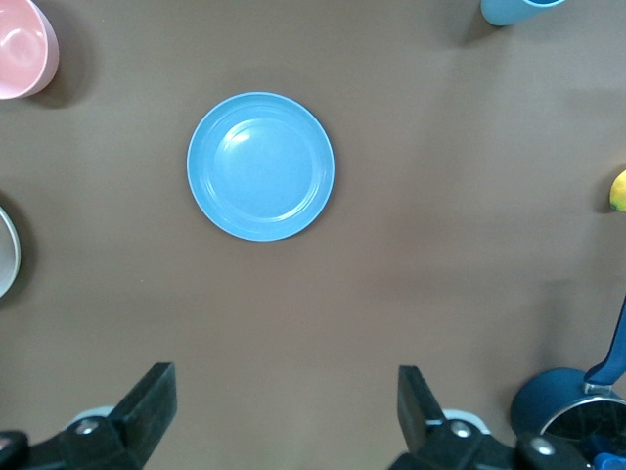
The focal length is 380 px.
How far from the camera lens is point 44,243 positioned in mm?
558

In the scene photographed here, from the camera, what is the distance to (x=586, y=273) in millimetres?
557

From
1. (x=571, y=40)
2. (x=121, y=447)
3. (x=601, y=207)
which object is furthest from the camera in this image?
(x=601, y=207)

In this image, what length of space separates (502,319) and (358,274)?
23.3cm

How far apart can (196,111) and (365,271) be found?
1.078 feet

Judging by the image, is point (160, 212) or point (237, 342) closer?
point (160, 212)

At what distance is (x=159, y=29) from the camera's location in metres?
0.493

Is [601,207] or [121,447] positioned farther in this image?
[601,207]

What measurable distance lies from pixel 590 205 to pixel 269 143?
1.519ft

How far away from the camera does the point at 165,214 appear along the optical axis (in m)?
0.547

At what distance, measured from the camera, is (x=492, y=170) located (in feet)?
1.727

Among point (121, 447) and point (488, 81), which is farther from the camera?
point (488, 81)

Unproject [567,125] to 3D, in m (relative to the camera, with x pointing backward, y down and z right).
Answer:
(-0.512, -0.151, 0.345)

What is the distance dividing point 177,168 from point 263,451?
481 mm

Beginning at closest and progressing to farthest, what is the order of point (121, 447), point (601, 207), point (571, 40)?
point (121, 447), point (571, 40), point (601, 207)

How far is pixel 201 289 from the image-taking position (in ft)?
1.872

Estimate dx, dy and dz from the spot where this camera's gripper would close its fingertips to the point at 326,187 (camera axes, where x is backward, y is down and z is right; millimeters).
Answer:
(-357, -127, 26)

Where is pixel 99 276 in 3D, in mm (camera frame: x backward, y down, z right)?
(-569, 61, -327)

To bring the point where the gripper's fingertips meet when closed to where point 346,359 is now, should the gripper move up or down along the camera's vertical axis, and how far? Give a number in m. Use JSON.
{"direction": "down", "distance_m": 0.133}

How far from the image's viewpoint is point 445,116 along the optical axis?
1.678 ft

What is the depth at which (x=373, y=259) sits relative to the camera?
55.7 cm

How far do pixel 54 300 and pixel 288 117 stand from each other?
0.453 meters

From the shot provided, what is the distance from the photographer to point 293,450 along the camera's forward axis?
24.87 inches

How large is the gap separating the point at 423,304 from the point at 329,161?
0.841 feet

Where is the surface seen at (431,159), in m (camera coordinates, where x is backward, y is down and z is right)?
(-0.524, -0.107, 0.161)

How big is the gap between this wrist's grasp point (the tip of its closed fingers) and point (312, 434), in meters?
0.532

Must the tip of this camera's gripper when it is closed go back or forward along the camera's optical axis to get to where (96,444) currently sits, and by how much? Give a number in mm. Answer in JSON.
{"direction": "back", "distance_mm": 66}
